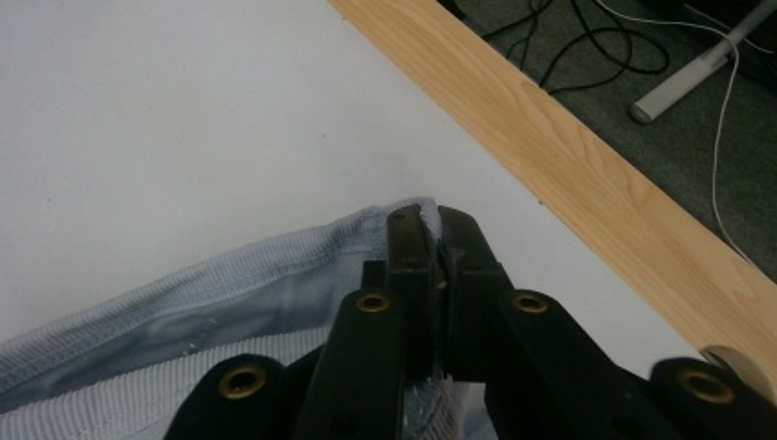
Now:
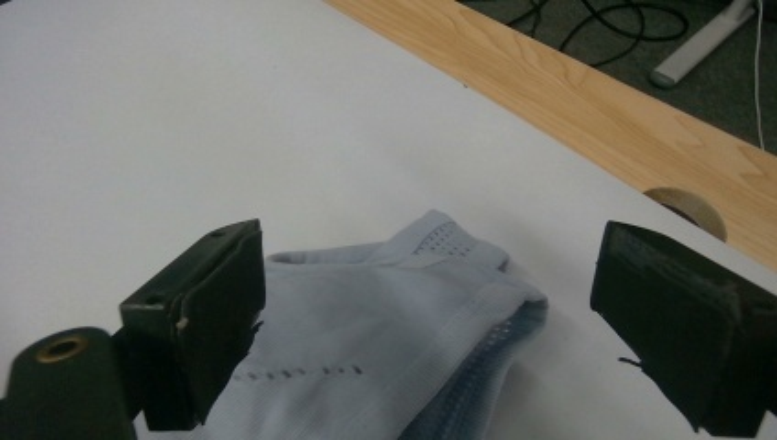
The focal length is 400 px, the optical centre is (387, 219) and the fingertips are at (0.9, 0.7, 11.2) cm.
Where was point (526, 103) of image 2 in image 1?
[589, 220]
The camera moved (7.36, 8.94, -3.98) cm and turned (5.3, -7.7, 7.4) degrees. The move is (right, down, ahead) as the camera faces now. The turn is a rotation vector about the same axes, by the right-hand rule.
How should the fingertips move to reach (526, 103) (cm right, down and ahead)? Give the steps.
Match in image 1: (589, 220)
Lens distortion: small
Without the rotation = (589, 220) rotated by (-5.3, 7.7, -7.4) degrees = (663, 227)
Disparity in x = 663 − 526 = 137 px
Pixels from centre = 663 − 387 = 276 px
Depth = (focal length × move right − pixels from centre × move ahead) / disparity = (400 × 7.36 − 276 × (-3.98)) / 137 = (2944 − (-1098.48)) / 137 = 4042.48 / 137 = 29.5 cm
Right of the camera = (x − centre x) × depth / focal length = (526 − 387) × 29.5 / 400 = 10.3 cm
Down from the camera = (y − centre y) × depth / focal length = (103 − 219) × 29.5 / 400 = -8.6 cm
From the fingertips = (right, down, depth) − fingertips = (10.3, -8.6, 29.5) − (0.9, 0.7, 11.2) = (9.4, -9.3, 18.3) cm
Between the fingers? no
